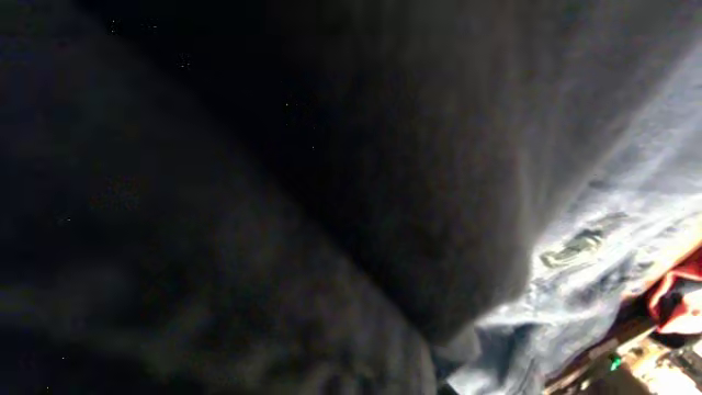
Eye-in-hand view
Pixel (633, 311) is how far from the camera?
36.4 centimetres
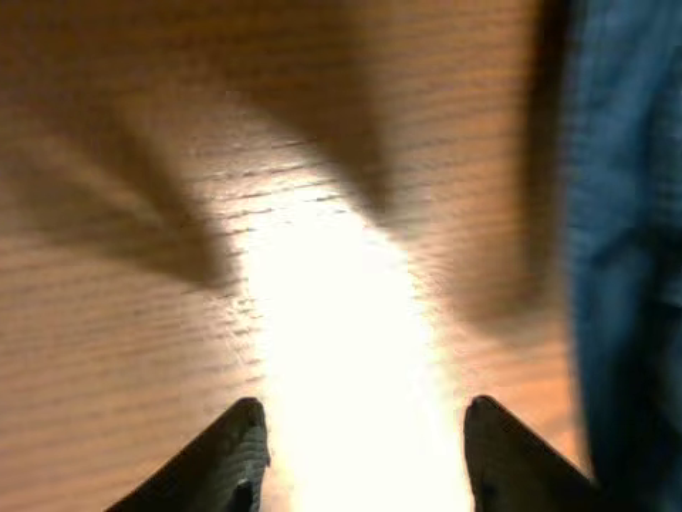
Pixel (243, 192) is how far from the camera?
10.0 centimetres
